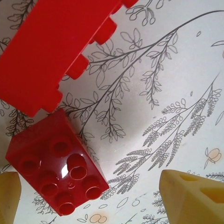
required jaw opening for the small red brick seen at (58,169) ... 31 mm
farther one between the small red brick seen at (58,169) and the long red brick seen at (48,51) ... the small red brick
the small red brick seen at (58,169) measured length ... 50 mm
